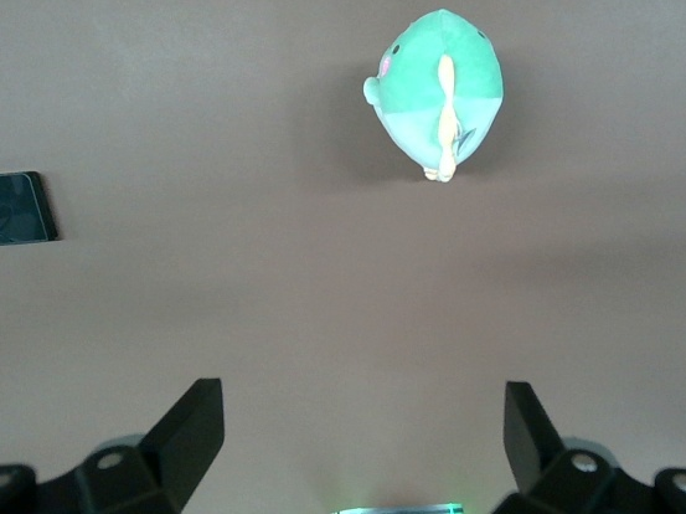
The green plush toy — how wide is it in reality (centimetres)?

about 11.0 cm

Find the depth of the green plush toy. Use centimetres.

about 36.6 cm

